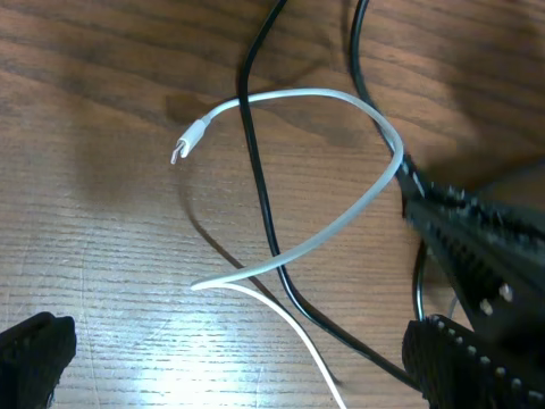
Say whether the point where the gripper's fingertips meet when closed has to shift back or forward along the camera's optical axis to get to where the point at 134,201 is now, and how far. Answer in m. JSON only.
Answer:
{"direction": "forward", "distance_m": 0.078}

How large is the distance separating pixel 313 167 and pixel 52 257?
13.6cm

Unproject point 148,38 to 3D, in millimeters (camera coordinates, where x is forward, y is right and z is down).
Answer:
(164, -57, -76)

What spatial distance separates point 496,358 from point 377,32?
0.169m

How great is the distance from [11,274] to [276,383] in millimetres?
149

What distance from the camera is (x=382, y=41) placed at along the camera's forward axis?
196 mm

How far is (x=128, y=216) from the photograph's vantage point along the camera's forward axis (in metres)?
0.173

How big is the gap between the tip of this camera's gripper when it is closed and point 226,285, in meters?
0.098

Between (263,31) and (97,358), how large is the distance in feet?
0.595

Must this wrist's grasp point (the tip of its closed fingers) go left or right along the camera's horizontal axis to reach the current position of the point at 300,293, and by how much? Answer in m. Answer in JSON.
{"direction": "right", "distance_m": 0.024}

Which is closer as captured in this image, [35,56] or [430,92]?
[35,56]

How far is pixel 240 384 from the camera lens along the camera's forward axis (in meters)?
0.202

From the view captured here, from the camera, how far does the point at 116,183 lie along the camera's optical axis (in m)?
0.169

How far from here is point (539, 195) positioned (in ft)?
0.786

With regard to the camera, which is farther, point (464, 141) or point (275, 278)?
point (464, 141)

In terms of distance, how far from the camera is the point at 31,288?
16.5 centimetres

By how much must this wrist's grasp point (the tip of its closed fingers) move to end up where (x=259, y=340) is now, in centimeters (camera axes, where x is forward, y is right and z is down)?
(10.7, 0.1, 4.0)

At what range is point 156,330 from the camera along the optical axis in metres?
0.185

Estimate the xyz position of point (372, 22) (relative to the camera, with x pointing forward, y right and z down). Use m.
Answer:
(0.193, 0.051, -0.093)

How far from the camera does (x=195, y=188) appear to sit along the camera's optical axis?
18.0 cm

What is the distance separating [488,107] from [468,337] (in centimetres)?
18.1

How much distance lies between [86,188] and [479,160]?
0.215m

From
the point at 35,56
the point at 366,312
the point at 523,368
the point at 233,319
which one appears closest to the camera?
the point at 523,368

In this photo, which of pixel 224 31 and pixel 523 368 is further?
pixel 224 31

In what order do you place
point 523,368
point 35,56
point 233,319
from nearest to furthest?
point 523,368, point 35,56, point 233,319

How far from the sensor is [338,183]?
0.201 meters

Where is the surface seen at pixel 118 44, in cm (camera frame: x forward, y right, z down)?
(16.1, -7.0, -7.2)
